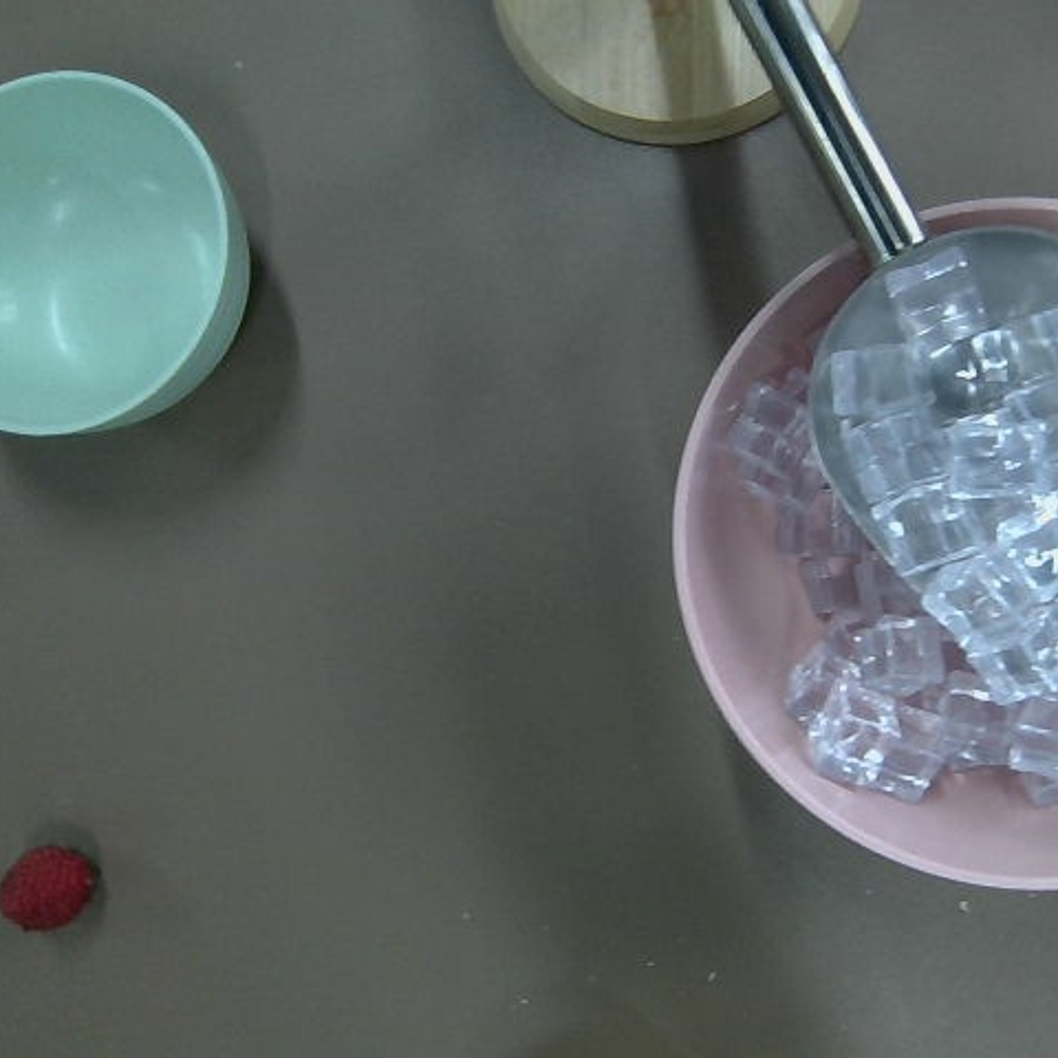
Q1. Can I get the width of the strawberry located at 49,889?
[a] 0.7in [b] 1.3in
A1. b

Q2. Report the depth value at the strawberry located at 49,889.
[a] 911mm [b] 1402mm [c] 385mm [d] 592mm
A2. c

